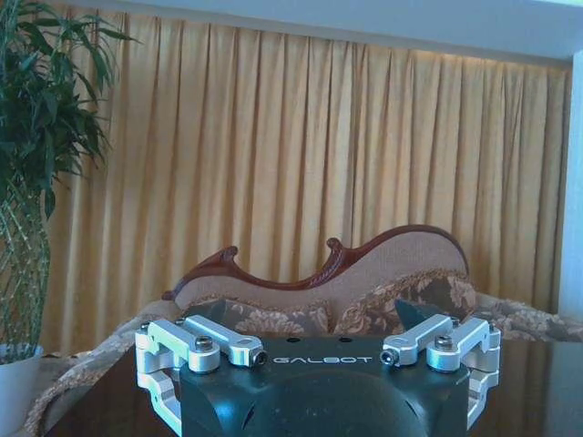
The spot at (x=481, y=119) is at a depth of 2.67m.
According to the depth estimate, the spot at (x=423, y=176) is 2.61m from the camera.
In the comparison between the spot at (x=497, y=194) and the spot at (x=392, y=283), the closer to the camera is the spot at (x=392, y=283).
